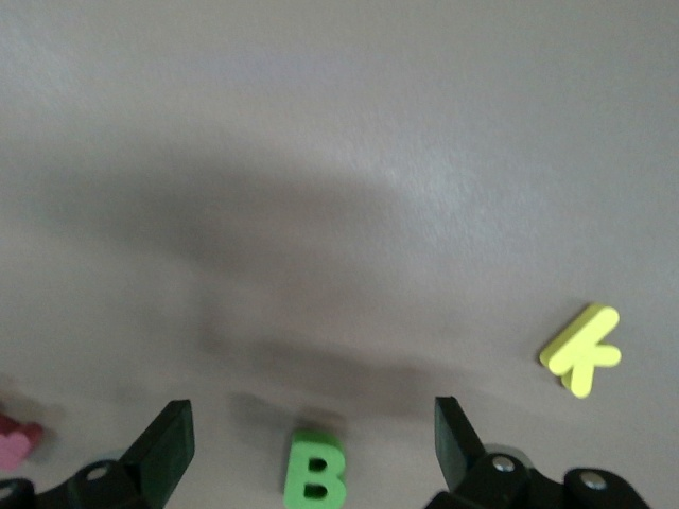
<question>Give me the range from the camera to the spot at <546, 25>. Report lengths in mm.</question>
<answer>148 mm</answer>
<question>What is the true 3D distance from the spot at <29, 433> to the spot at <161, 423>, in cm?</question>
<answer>7.4 cm</answer>
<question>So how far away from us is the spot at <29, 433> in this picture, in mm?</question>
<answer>160 mm</answer>
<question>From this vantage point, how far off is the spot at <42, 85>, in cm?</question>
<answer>14.7 cm</answer>
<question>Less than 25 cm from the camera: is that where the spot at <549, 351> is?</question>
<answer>Yes</answer>
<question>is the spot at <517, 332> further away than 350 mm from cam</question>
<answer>No</answer>
